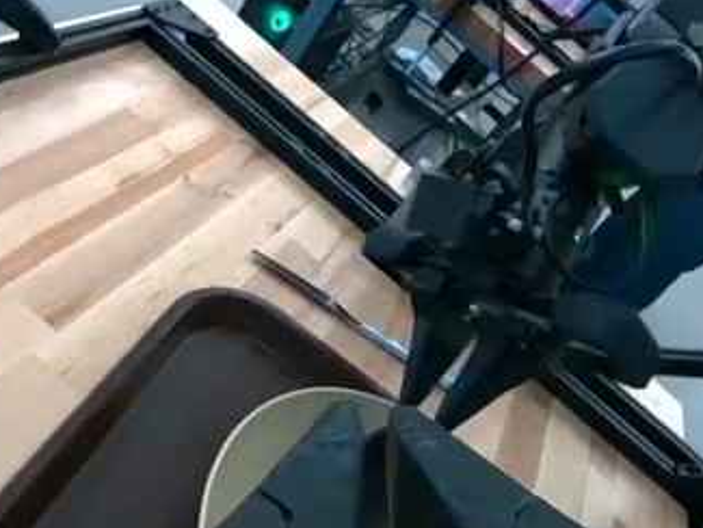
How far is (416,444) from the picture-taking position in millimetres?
91

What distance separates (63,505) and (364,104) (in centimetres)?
250.3

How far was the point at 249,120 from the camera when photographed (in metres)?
0.704

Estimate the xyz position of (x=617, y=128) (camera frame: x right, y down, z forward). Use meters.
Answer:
(0.126, -0.064, 0.345)

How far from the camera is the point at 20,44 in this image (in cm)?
56.5

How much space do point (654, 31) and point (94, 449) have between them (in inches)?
15.79

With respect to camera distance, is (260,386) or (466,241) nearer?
(466,241)

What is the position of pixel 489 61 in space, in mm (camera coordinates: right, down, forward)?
(308, -451, 1626)

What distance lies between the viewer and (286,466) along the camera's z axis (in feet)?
0.263

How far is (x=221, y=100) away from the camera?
704 mm

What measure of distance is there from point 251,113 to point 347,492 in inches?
25.96

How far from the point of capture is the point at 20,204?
472 millimetres

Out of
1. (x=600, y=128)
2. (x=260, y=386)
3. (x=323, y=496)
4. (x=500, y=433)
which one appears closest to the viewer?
(x=323, y=496)

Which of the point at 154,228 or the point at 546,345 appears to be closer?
the point at 546,345

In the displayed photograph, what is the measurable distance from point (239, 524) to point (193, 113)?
642 millimetres

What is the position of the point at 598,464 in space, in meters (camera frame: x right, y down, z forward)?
(0.237, 0.193, 0.672)

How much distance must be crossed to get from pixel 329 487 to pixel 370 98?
108.36 inches

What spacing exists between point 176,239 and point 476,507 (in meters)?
0.493

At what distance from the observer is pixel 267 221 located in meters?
0.621

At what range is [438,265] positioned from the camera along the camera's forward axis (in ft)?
1.382

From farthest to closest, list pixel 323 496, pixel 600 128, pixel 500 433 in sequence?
pixel 500 433, pixel 600 128, pixel 323 496

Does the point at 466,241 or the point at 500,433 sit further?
the point at 500,433

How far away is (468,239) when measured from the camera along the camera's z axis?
38.6 cm
